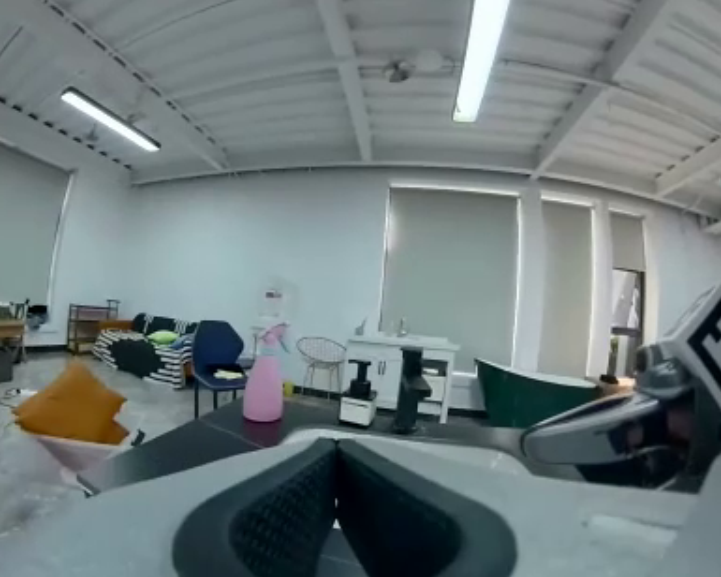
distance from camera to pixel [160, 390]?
96.6 in.
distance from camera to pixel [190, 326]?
130.1 in.
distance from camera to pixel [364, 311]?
125.7 in.
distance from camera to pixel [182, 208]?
143.5 in.
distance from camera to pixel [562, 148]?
95.8 in.
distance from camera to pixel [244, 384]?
71.9 in.
